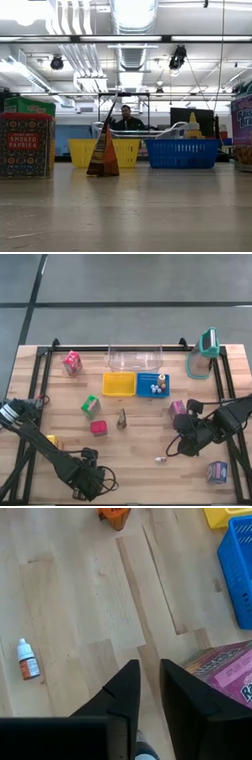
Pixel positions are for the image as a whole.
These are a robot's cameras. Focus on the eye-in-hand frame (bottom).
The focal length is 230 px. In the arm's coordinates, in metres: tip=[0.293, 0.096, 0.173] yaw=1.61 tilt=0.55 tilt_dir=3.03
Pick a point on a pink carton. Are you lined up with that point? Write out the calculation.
Pink carton: pixel (244, 675)
Where the gripper would land: (127, 673)
Offset right in the picture ~ 0.085 m
Offset up in the picture ~ -0.002 m
Picture right, in the arm's axes = (cos(yaw), sin(yaw)) = (cos(1.61), sin(1.61)) = (-0.039, 0.999)
Picture up, in the arm's axes = (-sin(yaw), cos(yaw)) = (-0.999, -0.039)
Move = offset right * picture right + offset up * picture up = 0.085 * (-0.039, 0.999) + (-0.002) * (-0.999, -0.039) = (-0.001, 0.085) m
Goal = tip + move = (0.293, 0.096) + (-0.001, 0.085) = (0.292, 0.181) m
Distance to move = sqrt((-0.001)**2 + 0.085**2) = 0.085 m
Lined up (within 0.02 m)? 0.085 >= 0.02, so no
